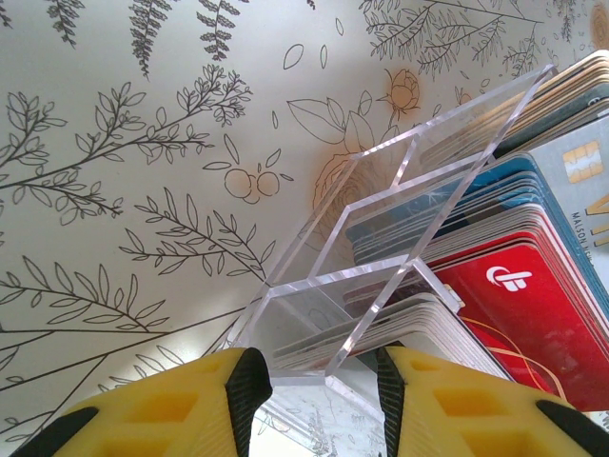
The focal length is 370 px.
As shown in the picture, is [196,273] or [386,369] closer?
[386,369]

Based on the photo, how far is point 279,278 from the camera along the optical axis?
124 mm

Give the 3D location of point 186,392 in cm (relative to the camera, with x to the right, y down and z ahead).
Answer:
(-2.3, 3.1, 6.9)

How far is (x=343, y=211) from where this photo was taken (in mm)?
128

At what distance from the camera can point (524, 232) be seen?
3.24 inches

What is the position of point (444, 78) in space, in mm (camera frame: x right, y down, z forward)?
(65, -71, 175)

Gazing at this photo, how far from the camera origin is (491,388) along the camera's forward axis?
0.222ft

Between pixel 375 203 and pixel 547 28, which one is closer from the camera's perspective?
pixel 375 203

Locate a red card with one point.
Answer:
(538,305)

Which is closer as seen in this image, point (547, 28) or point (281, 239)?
point (281, 239)

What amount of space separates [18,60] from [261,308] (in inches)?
3.58

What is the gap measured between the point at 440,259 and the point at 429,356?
0.023 meters

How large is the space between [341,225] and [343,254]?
1.6 cm

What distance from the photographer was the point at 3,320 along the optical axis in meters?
0.085

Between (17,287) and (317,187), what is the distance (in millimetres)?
91

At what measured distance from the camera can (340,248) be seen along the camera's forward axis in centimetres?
11.5

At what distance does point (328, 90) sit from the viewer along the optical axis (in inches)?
5.39

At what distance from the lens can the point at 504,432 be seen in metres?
0.056
